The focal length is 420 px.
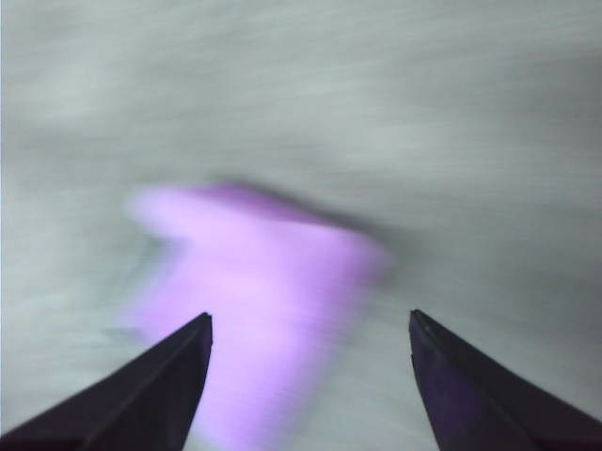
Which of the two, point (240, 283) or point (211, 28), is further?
point (211, 28)

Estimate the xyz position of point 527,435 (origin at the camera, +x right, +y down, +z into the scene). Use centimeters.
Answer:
(3.5, 3.4, 6.8)

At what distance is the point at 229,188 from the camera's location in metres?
0.26

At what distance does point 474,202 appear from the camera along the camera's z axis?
0.664 feet

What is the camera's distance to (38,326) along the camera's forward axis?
31.1 cm

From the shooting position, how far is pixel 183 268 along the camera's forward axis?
247 mm

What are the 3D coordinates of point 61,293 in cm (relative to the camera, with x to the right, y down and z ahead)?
(-17.8, 5.0, 30.8)

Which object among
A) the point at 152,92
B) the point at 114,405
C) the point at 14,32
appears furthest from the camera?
the point at 14,32

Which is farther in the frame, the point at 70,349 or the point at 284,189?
the point at 70,349

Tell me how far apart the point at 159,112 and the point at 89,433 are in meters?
0.28

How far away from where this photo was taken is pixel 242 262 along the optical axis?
232 millimetres

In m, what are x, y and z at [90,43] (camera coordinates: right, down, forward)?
(-0.185, -0.153, 0.362)

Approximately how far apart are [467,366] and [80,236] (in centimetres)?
30.0

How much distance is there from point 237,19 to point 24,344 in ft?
0.92

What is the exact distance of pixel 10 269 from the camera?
13.35 inches

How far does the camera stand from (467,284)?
19.6cm

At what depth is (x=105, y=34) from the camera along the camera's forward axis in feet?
1.17

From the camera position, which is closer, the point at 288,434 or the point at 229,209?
the point at 288,434

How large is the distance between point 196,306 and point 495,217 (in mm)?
164

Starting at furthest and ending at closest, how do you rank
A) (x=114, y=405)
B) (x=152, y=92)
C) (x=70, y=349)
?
(x=152, y=92)
(x=70, y=349)
(x=114, y=405)

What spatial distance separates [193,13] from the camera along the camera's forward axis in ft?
1.03

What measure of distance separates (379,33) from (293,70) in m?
0.06

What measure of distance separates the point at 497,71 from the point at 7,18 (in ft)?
1.61
